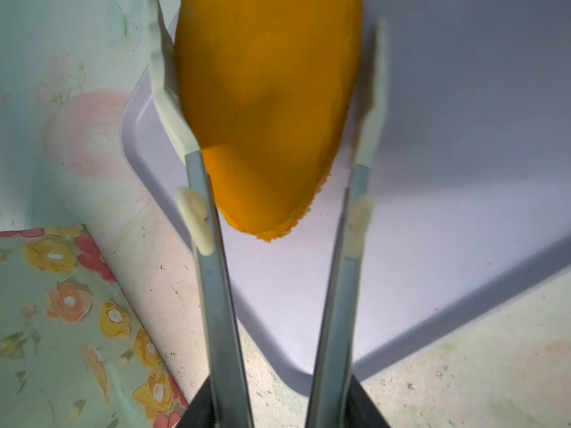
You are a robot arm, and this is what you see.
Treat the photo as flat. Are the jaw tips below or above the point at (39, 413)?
Above.

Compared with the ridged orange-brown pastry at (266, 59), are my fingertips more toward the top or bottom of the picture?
Bottom.

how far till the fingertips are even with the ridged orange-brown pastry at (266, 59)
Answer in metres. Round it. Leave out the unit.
0.06

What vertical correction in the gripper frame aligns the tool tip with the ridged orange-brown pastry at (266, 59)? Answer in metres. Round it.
up by 0.10

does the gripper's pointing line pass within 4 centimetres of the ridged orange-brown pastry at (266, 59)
No.

